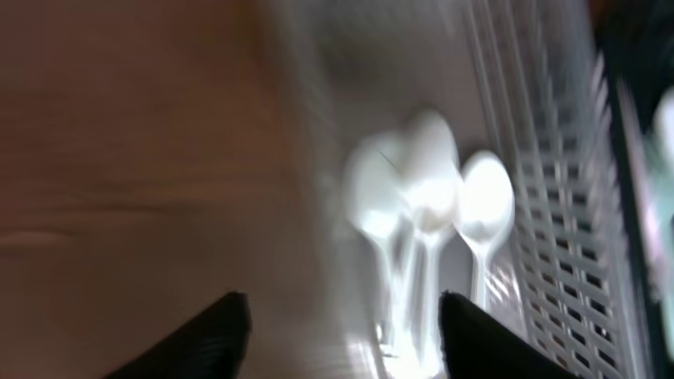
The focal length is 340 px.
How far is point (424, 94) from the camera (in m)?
0.245
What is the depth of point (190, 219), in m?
0.256
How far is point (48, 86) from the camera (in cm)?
25.3
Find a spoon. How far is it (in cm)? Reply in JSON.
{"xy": [486, 215], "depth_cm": 24.8}
